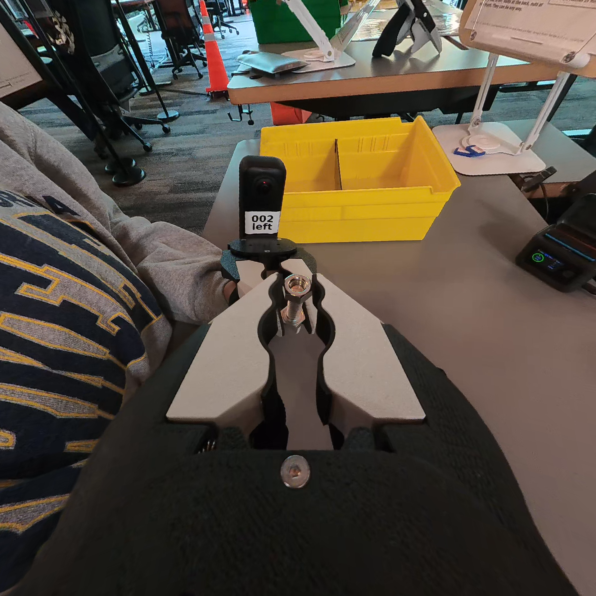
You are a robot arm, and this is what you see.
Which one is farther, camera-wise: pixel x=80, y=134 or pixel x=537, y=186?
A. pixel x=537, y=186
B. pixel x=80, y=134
B
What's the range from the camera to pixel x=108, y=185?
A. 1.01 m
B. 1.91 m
B
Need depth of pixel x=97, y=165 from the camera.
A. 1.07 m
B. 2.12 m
B
